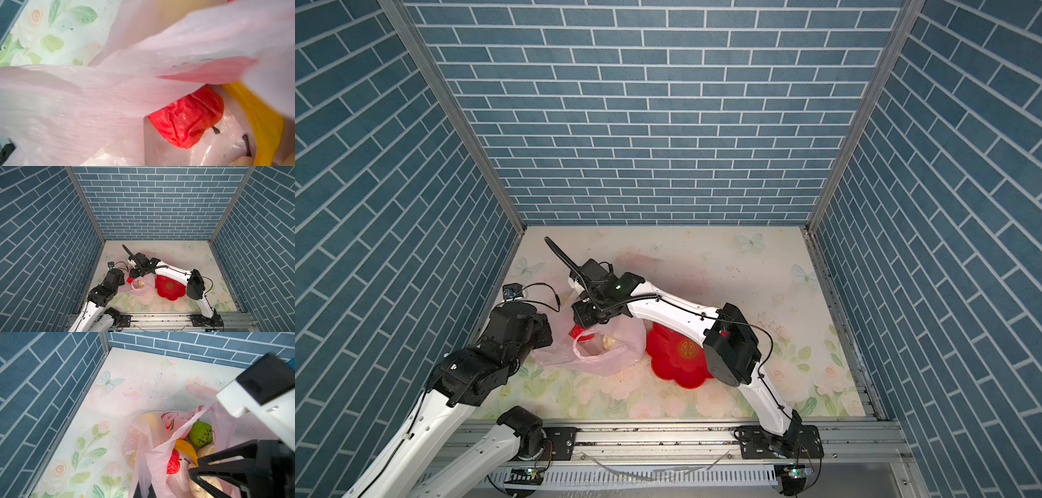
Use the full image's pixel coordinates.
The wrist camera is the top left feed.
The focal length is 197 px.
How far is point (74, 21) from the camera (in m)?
0.313
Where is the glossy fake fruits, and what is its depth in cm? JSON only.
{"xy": [187, 117], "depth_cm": 16.8}
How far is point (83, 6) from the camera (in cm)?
30.8
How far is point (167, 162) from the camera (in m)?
0.228
